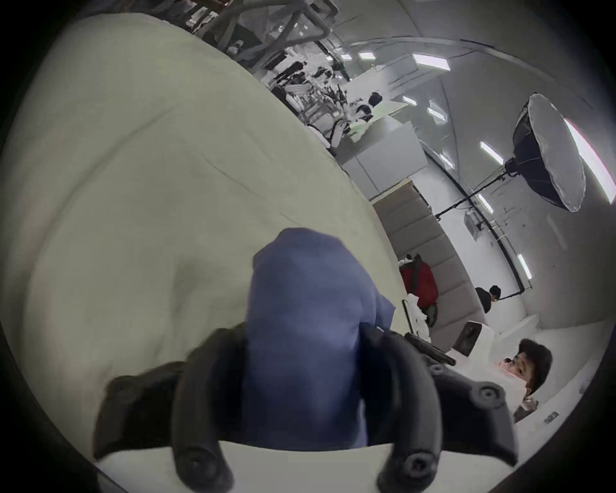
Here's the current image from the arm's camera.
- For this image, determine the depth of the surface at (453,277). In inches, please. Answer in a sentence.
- The camera sees the surface at (453,277) at a depth of 29.9 inches.
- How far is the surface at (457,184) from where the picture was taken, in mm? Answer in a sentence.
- The camera is separated from the surface at (457,184) by 5311 millimetres.
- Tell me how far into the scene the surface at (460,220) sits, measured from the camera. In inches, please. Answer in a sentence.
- Along the camera's viewing axis, the surface at (460,220) is 204.3 inches out.
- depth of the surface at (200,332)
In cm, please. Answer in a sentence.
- The surface at (200,332) appears at a camera distance of 8.1 centimetres.
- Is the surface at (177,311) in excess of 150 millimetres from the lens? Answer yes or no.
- no
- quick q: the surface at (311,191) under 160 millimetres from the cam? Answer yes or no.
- no
